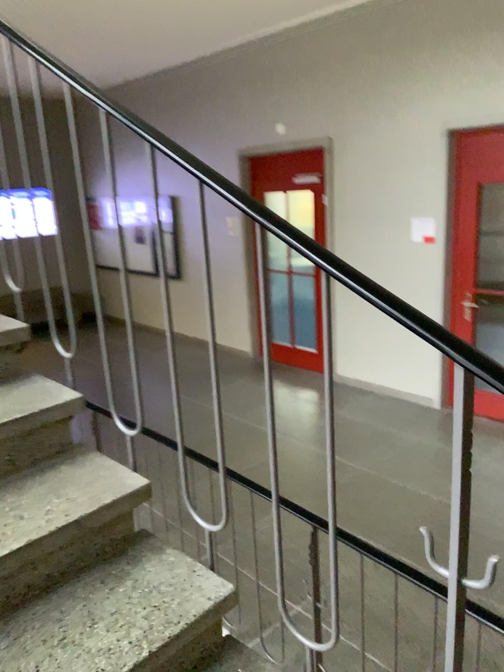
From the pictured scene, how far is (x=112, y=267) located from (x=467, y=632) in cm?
153

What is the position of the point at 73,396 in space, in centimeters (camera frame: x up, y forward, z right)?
(-19, 156, -49)

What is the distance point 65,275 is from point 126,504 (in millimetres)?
667

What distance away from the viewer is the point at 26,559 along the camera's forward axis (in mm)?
1219

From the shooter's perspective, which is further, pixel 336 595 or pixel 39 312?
pixel 336 595

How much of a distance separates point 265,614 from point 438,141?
3795mm

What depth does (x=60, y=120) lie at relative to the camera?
1.43 metres

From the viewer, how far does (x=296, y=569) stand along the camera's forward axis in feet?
10.0

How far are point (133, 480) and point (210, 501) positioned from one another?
149cm

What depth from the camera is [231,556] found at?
253cm

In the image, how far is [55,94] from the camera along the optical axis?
144cm

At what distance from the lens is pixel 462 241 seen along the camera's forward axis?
4750mm

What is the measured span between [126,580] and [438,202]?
14.0 ft

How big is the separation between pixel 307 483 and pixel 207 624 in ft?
9.61

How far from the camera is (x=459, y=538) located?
92 centimetres

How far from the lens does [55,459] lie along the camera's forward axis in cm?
154

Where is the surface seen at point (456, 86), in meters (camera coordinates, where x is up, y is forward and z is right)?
(1.91, 4.41, 1.62)

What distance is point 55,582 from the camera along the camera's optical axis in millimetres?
1272

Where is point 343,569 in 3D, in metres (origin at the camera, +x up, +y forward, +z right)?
(-1.25, 2.91, 0.48)
